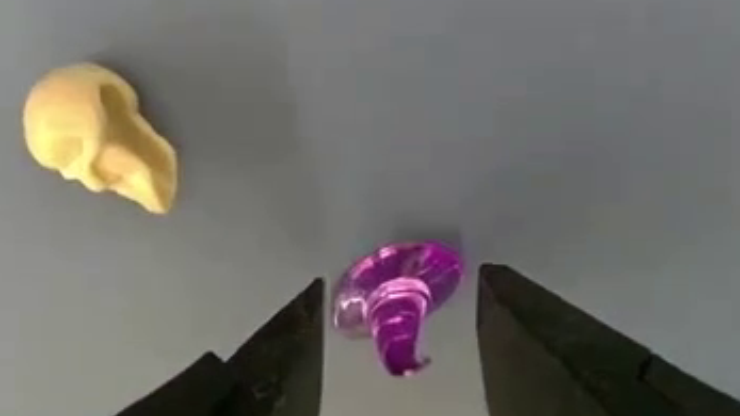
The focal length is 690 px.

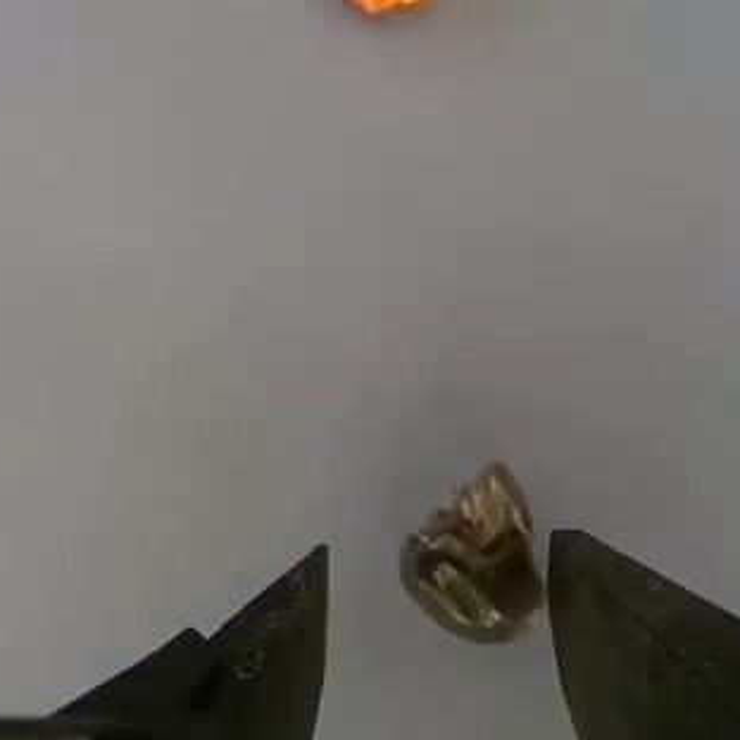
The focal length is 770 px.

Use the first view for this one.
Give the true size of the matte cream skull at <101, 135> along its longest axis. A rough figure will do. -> 2 centimeters
